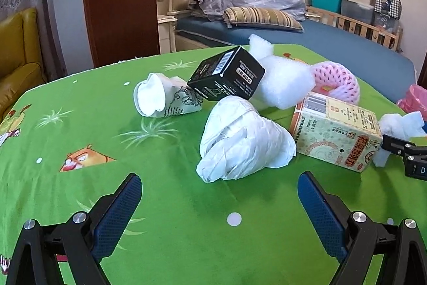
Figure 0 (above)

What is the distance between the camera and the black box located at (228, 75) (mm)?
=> 177
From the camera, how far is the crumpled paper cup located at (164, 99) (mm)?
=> 211
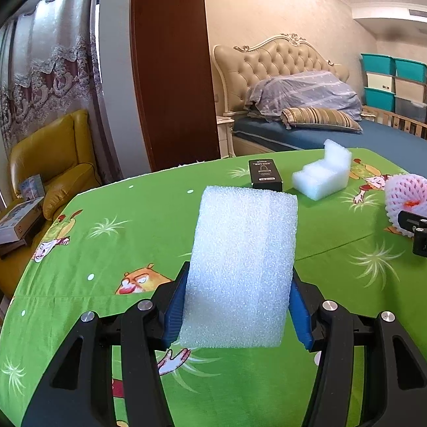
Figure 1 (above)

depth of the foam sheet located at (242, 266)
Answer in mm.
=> 96
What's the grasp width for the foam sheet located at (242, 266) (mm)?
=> 51
